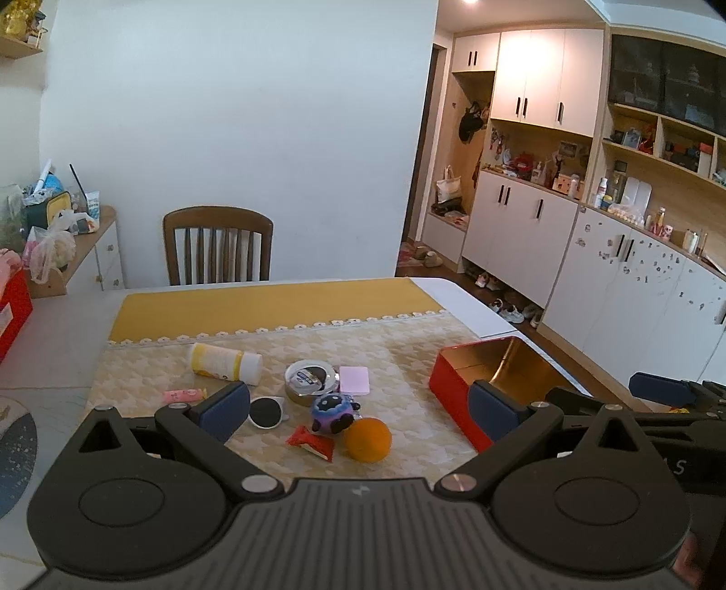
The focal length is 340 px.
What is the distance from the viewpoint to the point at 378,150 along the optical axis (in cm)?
136.4

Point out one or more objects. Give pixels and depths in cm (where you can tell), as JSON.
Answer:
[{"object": "round black mirror", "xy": [267, 412]}, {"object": "orange", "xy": [368, 439], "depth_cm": 35.5}, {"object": "pink candy", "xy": [182, 396]}, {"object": "cluttered side cabinet", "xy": [68, 236]}, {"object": "wooden chair", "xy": [218, 245], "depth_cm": 126.1}, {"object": "purple plush toy", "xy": [335, 412], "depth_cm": 38.1}]

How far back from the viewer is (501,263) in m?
2.503

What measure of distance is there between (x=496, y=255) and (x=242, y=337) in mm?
2399

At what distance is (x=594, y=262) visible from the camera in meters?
1.747

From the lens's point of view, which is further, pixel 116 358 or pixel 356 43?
pixel 356 43

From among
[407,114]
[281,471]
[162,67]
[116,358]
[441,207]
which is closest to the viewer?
[281,471]

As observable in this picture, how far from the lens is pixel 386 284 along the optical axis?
80.4 cm

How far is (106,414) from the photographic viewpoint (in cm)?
7.5

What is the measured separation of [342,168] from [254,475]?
141.1 centimetres

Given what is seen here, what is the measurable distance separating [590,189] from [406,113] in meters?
1.353

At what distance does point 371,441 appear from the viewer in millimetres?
354

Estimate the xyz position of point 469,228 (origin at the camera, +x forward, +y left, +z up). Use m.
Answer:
(2.767, -0.943, 0.635)

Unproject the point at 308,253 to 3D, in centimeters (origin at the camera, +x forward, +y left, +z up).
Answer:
(146.9, 22.4, 21.5)

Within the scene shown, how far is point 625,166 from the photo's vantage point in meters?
1.635

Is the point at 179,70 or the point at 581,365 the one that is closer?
the point at 179,70

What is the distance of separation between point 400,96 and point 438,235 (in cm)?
200.5

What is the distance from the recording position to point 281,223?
4.435 ft
